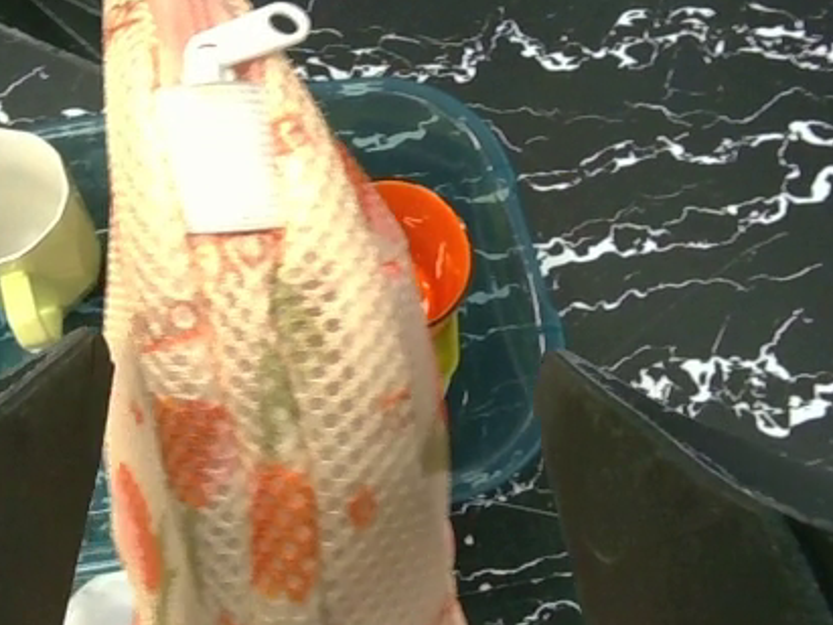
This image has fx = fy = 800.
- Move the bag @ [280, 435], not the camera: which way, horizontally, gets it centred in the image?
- right
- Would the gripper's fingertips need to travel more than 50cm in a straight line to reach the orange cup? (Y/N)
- N
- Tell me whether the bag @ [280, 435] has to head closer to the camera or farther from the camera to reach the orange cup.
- farther
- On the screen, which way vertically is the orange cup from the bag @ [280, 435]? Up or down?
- up
